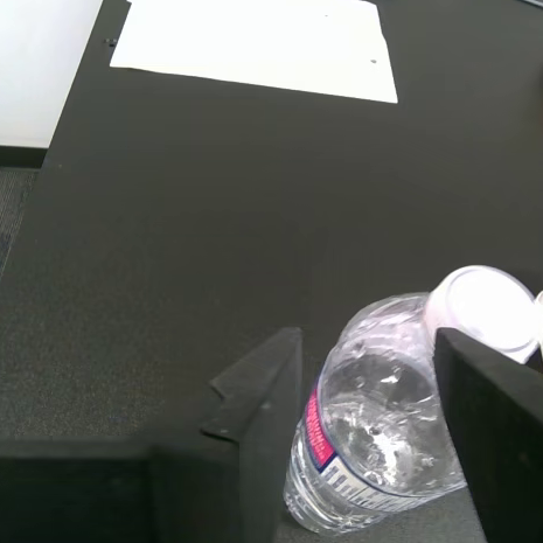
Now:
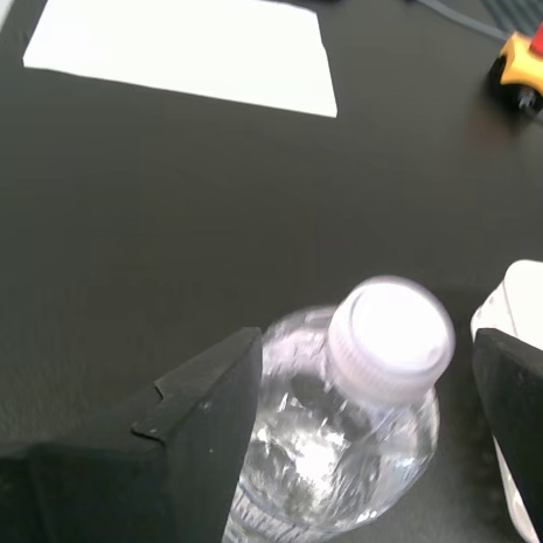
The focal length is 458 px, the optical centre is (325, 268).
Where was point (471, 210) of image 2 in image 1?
[535, 194]
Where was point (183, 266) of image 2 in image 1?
[256, 248]
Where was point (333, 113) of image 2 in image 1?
[394, 100]
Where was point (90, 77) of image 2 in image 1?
[169, 74]
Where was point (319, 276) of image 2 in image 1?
[382, 258]
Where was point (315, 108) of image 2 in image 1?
[375, 94]
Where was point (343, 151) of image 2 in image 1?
[405, 137]
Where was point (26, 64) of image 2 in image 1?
[112, 65]
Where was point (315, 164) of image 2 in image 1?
[378, 150]
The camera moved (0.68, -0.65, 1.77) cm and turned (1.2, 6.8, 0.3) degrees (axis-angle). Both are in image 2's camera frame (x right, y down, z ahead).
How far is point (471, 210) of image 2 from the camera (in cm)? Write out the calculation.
Match in image 1: (535, 194)
Lens distortion: small
Corrected for the turn = (535, 194) rotated by (-1.2, -6.8, -0.3) degrees = (471, 206)
Disparity in y = 206 - 210 = -4 px, too small to triangulate
Depth ≈ 46.5 cm
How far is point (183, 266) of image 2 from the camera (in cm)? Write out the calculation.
Match in image 1: (256, 248)
Lens distortion: small
Corrected for the turn = (256, 248) rotated by (-1.2, -6.8, -0.3) degrees = (199, 258)
Disparity in x = 199 - 183 = 16 px
Pixels from centre = 199 - 325 = -126 px
Depth = (focal length * move right - pixels from centre * move ahead) / disparity = (458 * 0.68 - (-126) * 1.77) / 16 = (311.44 - (-223.02)) / 16 = 534.46 / 16 = 33.4 cm
